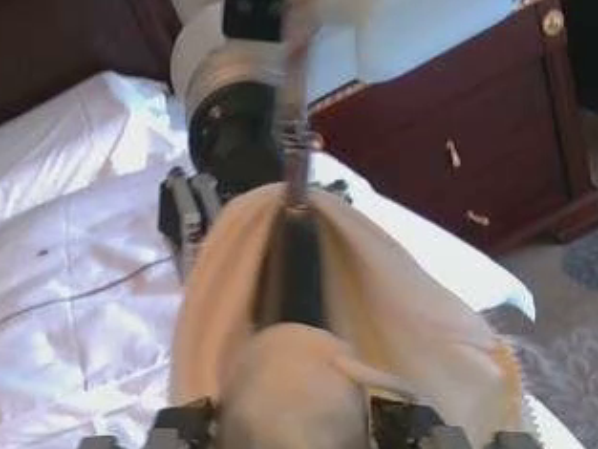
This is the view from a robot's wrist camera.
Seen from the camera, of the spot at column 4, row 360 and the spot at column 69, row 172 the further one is the spot at column 69, row 172.
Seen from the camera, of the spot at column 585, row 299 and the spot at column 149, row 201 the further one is the spot at column 585, row 299.
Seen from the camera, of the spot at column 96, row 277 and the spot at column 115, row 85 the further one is the spot at column 115, row 85.
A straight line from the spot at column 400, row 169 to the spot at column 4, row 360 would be 3 feet long.
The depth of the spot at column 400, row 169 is 5 feet.
